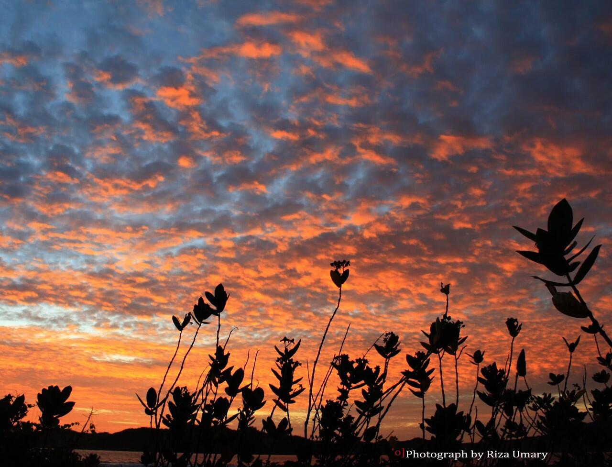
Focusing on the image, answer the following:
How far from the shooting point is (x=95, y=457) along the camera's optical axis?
419 centimetres

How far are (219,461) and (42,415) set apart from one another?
131 cm

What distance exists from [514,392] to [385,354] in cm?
120

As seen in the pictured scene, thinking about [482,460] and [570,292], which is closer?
[570,292]

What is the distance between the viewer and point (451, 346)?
343 centimetres

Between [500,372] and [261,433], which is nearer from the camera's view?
[261,433]

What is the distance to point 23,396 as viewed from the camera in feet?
9.89

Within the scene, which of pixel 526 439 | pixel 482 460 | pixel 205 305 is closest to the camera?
pixel 482 460

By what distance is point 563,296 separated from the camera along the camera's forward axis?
127 centimetres

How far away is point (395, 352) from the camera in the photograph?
13.1ft

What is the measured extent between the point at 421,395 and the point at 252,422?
61.0 inches

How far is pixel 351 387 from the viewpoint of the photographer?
4.01 metres

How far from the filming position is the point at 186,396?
3135mm

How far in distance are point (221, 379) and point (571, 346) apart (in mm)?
3929

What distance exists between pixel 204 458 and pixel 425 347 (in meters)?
1.67

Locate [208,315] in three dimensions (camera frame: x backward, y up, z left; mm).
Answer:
(-3633, -705, 836)

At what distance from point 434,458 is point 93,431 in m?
2.58

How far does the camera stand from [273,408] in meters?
2.94

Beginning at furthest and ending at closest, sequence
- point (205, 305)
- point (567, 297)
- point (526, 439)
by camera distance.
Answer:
point (526, 439) > point (205, 305) > point (567, 297)

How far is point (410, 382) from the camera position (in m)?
3.70

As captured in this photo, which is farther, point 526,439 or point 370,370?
point 526,439

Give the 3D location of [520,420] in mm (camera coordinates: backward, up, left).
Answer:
(-3828, -1691, -1947)

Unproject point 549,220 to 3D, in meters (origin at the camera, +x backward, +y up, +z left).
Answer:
(-1.38, 0.04, -0.79)
